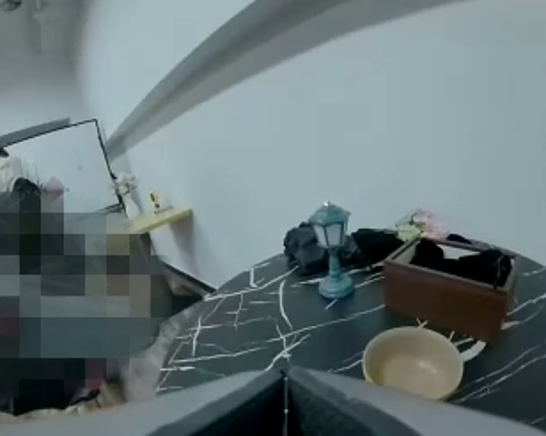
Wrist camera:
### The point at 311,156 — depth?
Approximately 36.8 inches.

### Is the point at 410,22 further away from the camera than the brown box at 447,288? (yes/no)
Yes

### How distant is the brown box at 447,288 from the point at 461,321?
About 2.4 inches apart.

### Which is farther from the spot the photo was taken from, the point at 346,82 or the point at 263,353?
I'd go with the point at 346,82.

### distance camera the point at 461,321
Looks like 13.0 inches.

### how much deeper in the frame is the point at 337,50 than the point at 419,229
Depth difference is 6.5 inches.

